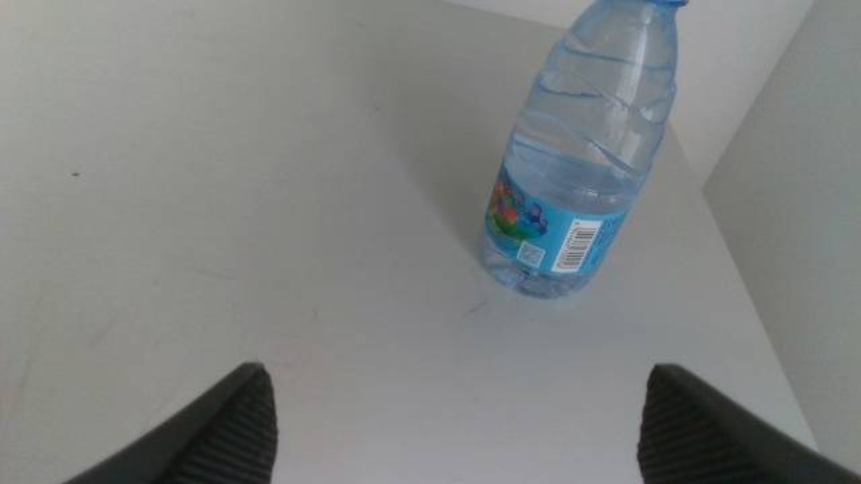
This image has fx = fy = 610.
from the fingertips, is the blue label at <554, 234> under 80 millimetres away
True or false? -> false
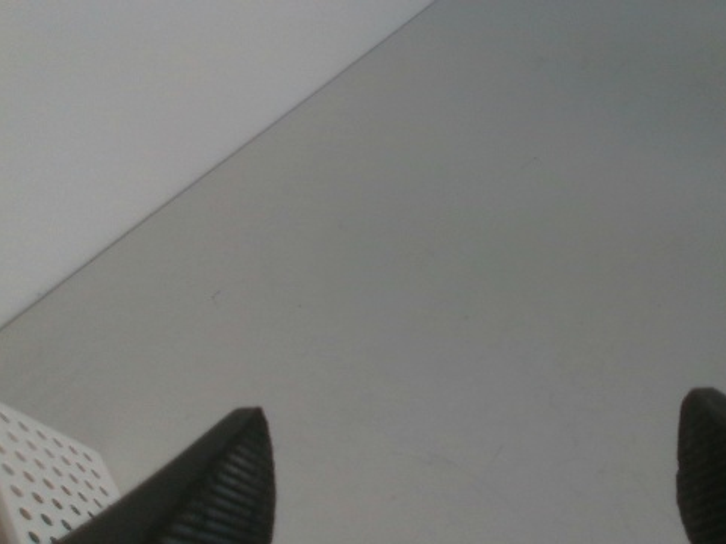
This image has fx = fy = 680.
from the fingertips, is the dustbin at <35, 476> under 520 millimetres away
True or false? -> true
